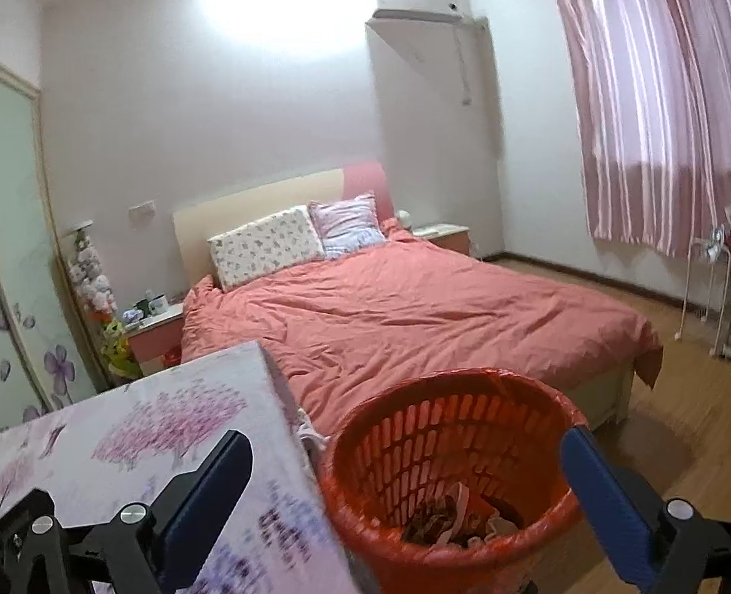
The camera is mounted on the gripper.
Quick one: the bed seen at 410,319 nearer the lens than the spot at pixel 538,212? Yes
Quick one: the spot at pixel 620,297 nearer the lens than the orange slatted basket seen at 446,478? No
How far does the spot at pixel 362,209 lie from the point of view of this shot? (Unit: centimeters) 258.5 centimeters from the camera.
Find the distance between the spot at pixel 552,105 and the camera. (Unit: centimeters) I'd estimate 235.7 centimeters.
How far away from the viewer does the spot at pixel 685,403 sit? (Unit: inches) That's 43.5 inches.
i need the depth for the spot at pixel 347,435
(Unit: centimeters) It's roughly 42.0 centimeters from the lens.
